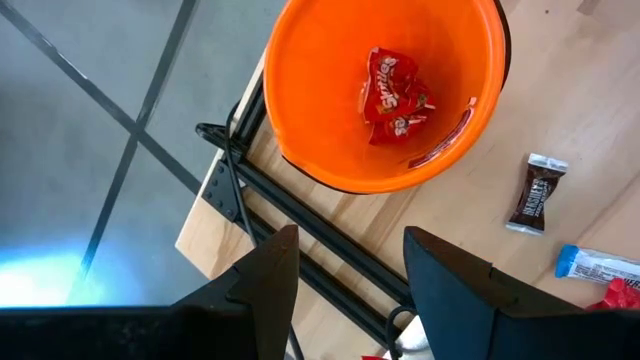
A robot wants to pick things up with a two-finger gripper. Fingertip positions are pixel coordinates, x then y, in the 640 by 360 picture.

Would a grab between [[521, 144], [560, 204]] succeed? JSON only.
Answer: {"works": true}

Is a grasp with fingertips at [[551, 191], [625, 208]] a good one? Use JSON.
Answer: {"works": false, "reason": "finger_hits_object"}

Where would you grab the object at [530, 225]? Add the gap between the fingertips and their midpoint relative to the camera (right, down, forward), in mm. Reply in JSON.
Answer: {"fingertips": [[507, 189], [563, 202]], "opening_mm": 46, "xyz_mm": [198, 12, 301]}

